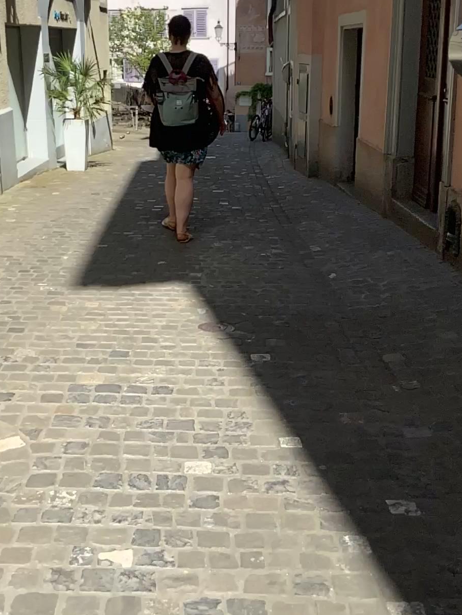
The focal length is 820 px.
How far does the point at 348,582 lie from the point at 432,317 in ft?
7.45

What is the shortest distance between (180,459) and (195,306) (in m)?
1.75

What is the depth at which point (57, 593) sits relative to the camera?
2040mm

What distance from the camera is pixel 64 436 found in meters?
2.87

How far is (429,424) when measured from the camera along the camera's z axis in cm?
304

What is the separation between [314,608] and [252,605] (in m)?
0.15

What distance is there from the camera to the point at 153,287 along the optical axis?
472 cm

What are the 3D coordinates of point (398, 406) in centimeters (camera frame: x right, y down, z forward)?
(64, 38, 321)

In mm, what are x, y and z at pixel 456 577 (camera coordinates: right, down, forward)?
(576, 693, 2194)

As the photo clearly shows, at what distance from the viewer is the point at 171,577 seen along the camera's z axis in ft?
6.98

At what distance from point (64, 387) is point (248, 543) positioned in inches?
49.8

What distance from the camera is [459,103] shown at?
485cm

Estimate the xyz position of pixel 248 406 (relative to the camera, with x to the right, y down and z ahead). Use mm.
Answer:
(67, 376, 3182)

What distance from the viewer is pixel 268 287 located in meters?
4.84

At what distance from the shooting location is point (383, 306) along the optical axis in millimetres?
4443

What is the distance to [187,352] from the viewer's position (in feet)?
12.2
